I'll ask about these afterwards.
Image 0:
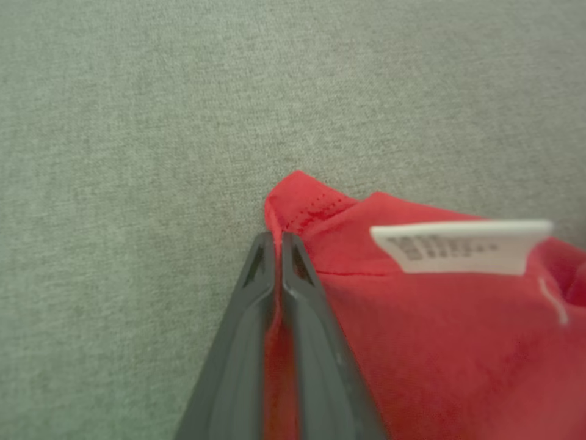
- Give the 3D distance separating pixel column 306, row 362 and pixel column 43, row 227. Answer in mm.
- ~92 mm.
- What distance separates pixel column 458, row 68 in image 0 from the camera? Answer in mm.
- ~140 mm.
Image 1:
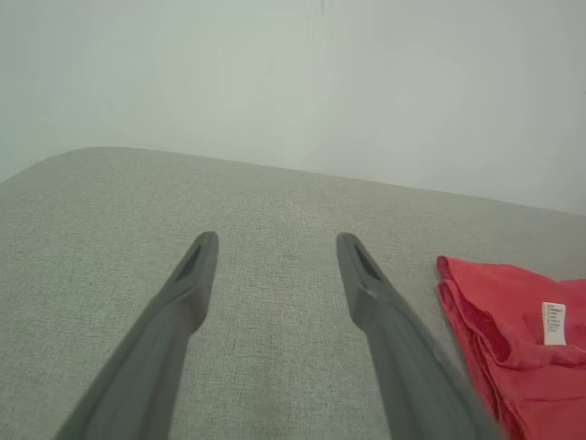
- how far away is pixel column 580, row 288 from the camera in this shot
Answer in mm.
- ~261 mm.
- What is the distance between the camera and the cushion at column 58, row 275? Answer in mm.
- ~212 mm.
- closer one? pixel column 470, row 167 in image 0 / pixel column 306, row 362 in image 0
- Pixel column 306, row 362 in image 0.
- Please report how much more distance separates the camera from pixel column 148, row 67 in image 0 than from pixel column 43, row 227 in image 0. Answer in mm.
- ~29 mm.
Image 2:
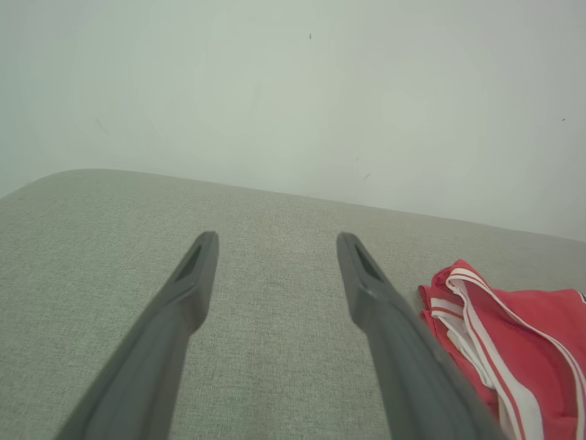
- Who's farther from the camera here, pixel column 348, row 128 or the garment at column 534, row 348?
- Pixel column 348, row 128.
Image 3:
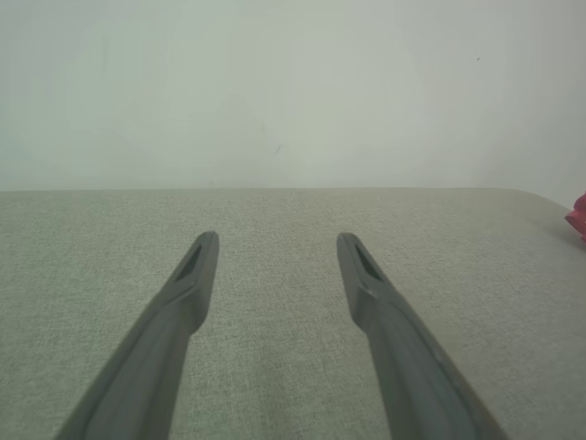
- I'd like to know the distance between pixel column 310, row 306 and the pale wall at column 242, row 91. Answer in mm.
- ~399 mm.
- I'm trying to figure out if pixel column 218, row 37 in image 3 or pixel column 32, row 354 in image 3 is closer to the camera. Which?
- Pixel column 32, row 354 in image 3.
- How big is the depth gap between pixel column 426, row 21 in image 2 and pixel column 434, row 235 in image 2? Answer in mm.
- ~121 mm.
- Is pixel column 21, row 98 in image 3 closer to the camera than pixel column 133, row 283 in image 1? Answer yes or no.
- No.
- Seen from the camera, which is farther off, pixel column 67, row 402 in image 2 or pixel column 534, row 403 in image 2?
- Pixel column 534, row 403 in image 2.
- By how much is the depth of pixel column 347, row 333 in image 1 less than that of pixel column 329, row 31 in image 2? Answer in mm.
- 335 mm.
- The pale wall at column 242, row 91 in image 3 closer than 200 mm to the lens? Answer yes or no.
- No.
